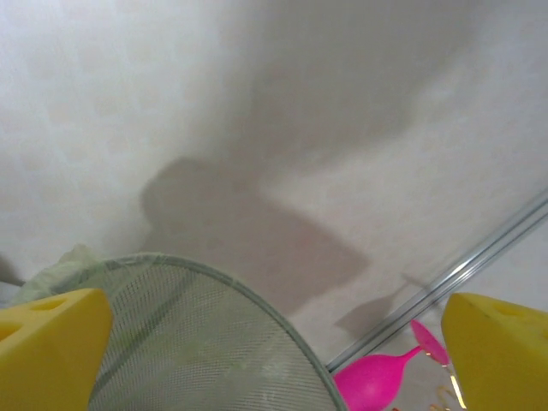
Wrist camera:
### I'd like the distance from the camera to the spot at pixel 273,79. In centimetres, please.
Roughly 38.7 cm.

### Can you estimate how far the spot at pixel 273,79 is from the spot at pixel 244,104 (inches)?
My estimate is 1.8 in.

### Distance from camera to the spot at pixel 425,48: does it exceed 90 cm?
No.

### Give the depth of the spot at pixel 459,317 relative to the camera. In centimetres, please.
8.7 cm from the camera.

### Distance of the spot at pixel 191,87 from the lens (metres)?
It's roughly 0.372 m from the lens.

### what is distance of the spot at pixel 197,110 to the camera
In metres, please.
The camera is 0.389 m from the spot at pixel 197,110.

